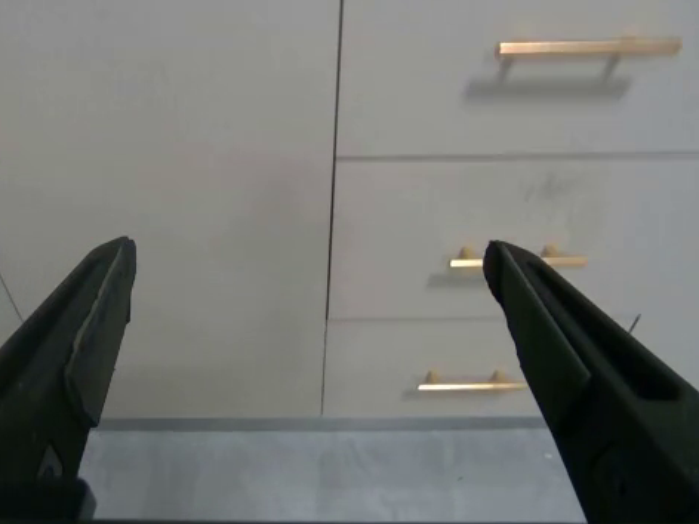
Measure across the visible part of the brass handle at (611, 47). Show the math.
Physical size ≈ 13.9 cm
Endpoints: (496, 49), (680, 46)
Apparent size = √((680 − 496)² + (49 − 46)²) = 184 px
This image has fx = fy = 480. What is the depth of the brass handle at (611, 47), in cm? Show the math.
Depth = focal length × physical size ÷ apparent size = 480 × 13.9 ÷ 184 = 36.3 cm
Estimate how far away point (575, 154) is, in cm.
44.3
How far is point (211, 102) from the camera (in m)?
0.41
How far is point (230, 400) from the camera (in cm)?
67.0
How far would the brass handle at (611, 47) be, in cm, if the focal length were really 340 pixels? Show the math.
Depth = focal length × physical size ÷ apparent size = 340 × 13.9 ÷ 184 = 25.7 cm
